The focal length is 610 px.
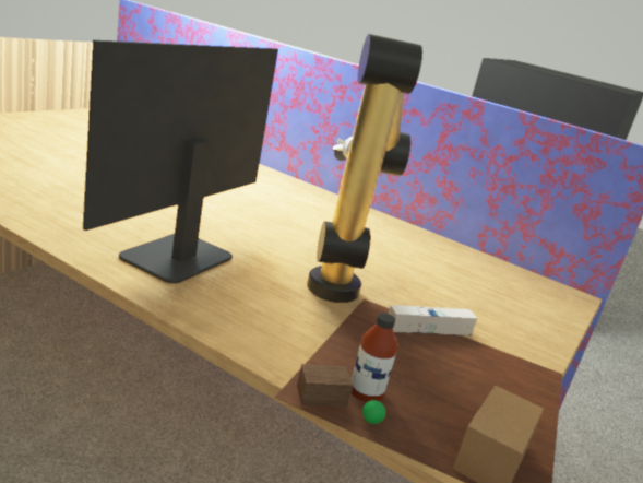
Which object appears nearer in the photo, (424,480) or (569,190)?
(424,480)

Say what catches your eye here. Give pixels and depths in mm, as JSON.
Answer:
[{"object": "box", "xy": [432, 320], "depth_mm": 1290}, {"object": "block", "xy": [324, 385], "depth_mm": 989}, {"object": "bottle", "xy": [374, 360], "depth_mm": 1006}, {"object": "monitor", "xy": [173, 141], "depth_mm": 1237}]

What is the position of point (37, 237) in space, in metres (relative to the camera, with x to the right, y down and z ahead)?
(-0.623, -0.008, 1.352)

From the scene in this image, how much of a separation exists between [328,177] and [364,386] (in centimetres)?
114.2

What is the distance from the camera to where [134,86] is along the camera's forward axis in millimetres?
1097

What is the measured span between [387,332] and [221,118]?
63.4cm

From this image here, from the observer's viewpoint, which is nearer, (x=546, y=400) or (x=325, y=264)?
(x=546, y=400)

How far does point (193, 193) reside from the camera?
51.73 inches

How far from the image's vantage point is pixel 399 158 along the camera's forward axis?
129.4 centimetres

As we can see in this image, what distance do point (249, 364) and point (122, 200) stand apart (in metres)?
0.40

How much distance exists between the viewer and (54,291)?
234.8 centimetres

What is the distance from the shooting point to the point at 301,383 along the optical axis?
1009 millimetres

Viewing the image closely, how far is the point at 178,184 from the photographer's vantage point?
130.0 cm

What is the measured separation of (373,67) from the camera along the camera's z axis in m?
1.13

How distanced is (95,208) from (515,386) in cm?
86.0

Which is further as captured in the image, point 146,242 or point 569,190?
point 569,190

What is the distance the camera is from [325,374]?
3.322ft

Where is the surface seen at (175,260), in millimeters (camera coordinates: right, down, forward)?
(-324, 42, 1360)
